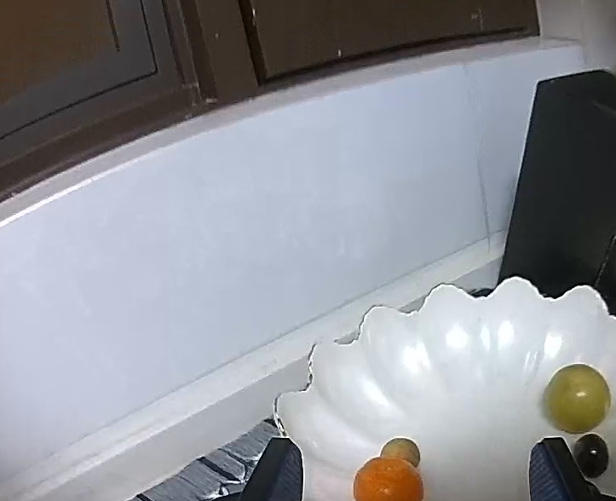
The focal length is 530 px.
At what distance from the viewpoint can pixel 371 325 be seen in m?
0.414

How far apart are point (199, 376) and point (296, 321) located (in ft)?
0.312

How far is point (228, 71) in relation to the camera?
435 mm

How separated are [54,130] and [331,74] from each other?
0.868ft

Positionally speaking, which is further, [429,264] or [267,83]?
[429,264]

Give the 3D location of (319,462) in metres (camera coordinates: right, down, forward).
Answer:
(0.004, 0.139, 0.328)

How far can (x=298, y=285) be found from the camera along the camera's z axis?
0.442 m

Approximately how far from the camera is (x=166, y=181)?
372 mm

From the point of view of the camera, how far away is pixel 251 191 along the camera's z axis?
15.86 inches

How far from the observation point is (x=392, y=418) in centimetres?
38.1

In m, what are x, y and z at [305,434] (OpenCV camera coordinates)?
(-0.004, 0.123, 0.338)

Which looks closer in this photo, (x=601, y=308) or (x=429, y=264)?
(x=601, y=308)

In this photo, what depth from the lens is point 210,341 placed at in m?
0.420

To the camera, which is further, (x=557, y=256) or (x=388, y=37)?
(x=388, y=37)

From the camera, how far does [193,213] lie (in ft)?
1.272

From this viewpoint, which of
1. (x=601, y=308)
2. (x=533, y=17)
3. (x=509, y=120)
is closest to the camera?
(x=601, y=308)

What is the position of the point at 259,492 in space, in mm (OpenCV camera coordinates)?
(-11, 47, 95)

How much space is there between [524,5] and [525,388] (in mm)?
445

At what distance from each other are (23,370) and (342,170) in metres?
0.301

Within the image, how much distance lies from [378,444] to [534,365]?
13.9 cm

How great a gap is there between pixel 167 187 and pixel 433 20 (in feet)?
1.051

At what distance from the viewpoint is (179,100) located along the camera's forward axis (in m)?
0.471

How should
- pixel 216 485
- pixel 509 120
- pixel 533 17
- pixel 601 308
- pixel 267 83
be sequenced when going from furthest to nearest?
pixel 533 17 > pixel 509 120 > pixel 267 83 > pixel 216 485 > pixel 601 308
